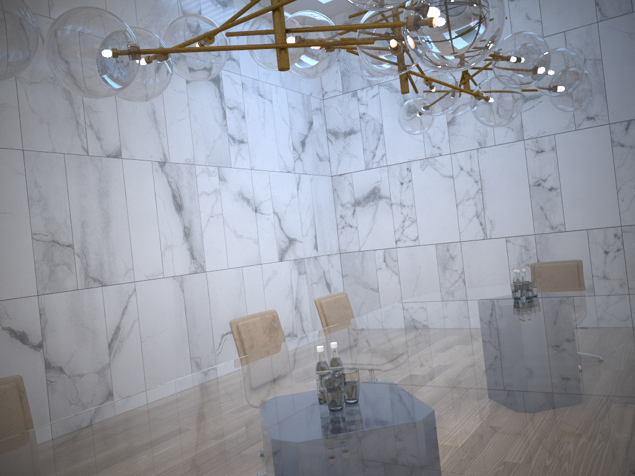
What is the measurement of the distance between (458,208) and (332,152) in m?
2.28

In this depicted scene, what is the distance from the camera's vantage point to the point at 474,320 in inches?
137

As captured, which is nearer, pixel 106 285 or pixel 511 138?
pixel 106 285

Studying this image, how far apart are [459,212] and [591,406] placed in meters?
6.22

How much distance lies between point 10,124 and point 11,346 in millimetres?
1849

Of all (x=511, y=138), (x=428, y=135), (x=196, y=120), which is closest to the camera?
(x=196, y=120)

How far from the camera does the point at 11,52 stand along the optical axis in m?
1.54

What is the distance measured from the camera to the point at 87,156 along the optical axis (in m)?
5.22

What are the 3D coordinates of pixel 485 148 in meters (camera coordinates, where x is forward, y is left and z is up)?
(7.50, -2.29, 1.22)

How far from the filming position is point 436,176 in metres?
7.90

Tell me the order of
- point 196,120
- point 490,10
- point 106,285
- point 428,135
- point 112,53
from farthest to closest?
1. point 428,135
2. point 196,120
3. point 106,285
4. point 112,53
5. point 490,10

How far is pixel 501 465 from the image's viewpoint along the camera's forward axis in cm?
134

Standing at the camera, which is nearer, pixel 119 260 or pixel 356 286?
pixel 119 260

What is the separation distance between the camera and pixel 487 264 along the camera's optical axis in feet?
24.8

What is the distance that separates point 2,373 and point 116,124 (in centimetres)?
254

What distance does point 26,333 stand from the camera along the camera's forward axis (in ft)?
15.0

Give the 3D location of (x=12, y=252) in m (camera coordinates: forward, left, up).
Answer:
(4.55, 2.52, -0.12)

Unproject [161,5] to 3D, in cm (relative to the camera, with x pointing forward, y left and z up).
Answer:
(618, 175, 261)

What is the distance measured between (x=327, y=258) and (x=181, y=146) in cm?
318

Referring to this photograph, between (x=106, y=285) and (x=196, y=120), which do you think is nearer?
(x=106, y=285)

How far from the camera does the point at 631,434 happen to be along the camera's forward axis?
4.74ft

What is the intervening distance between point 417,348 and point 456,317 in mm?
988

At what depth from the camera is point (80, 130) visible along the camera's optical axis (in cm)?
518
